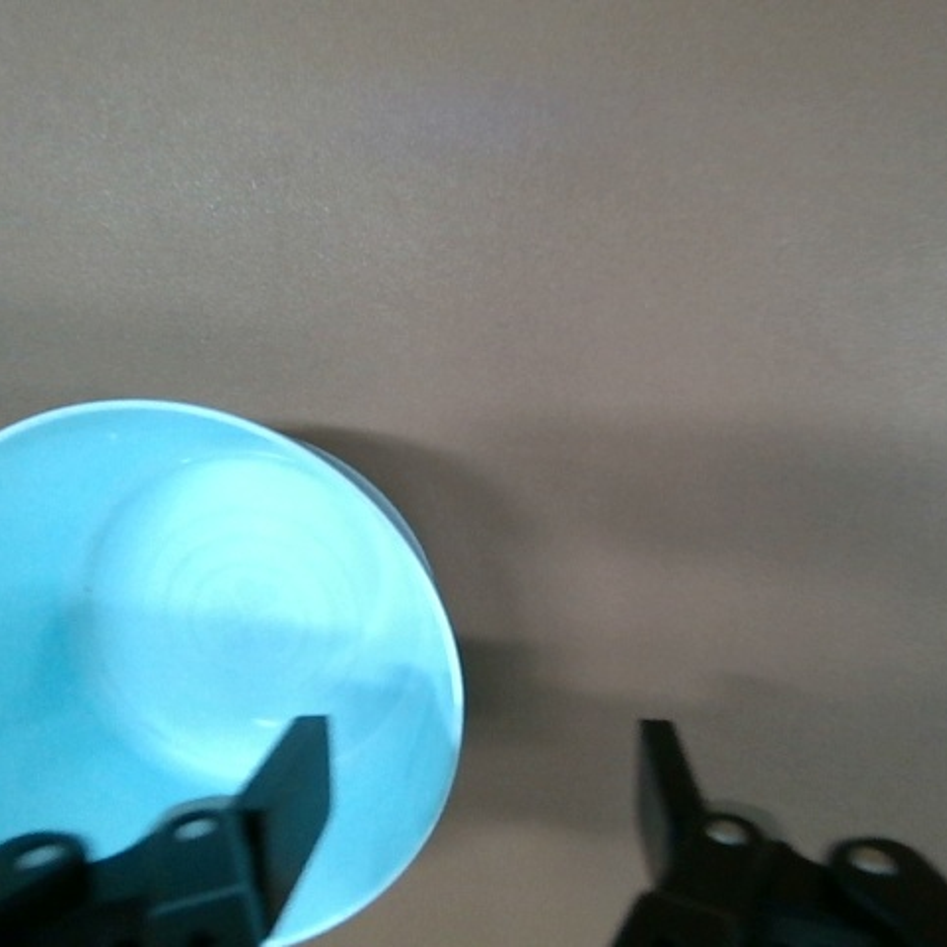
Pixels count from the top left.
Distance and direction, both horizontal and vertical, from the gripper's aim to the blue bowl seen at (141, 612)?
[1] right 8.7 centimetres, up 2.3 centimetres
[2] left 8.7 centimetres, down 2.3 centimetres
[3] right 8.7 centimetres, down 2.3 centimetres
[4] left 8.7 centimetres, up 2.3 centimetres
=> [4]
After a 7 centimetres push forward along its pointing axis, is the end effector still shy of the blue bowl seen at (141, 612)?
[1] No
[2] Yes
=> [1]
